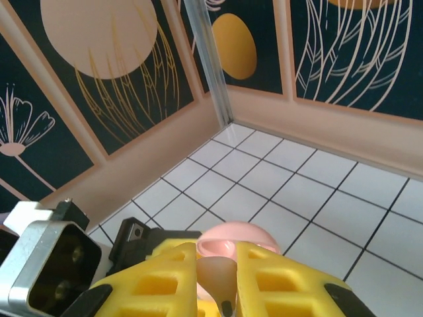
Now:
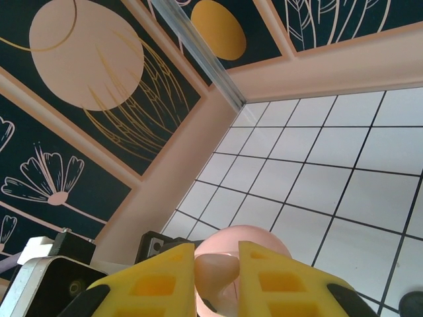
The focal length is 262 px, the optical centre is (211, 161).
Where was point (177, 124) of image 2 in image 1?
[162, 117]
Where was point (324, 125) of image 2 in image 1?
[297, 172]
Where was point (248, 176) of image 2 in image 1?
[214, 193]
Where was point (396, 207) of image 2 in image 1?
[335, 269]
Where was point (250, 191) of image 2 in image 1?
[210, 209]
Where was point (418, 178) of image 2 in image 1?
[360, 250]
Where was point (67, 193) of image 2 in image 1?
[24, 146]
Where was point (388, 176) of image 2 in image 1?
[338, 239]
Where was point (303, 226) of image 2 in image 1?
hidden
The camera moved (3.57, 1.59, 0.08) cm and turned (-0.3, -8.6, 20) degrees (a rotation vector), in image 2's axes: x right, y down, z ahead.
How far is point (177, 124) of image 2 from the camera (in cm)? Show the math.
In image 1: (162, 117)
Lens distortion: small
With the camera's turn undone = (162, 117) rotated by (0.3, 8.6, -20) degrees = (189, 129)
Parallax in x = 189 − 177 = 12 px
Pixels from centre = 189 − 211 = -22 px
Depth = (focal length × move right − pixels from centre × move ahead) / parallax = (262 × 3.57 − (-22) × 0.08) / 12 = (935.34 − (-1.76)) / 12 = 937.1 / 12 = 78.1 cm
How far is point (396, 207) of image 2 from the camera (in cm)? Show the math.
In image 1: (335, 269)
Lens distortion: small
With the camera's turn undone = (335, 269) rotated by (0.3, 8.6, -20) degrees = (420, 217)
Parallax in x = 420 − 396 = 24 px
Pixels from centre = 420 − 211 = 209 px
Depth = (focal length × move right − pixels from centre × move ahead) / parallax = (262 × 3.57 − 209 × 0.08) / 24 = (935.34 − 16.72) / 24 = 918.62 / 24 = 38.3 cm
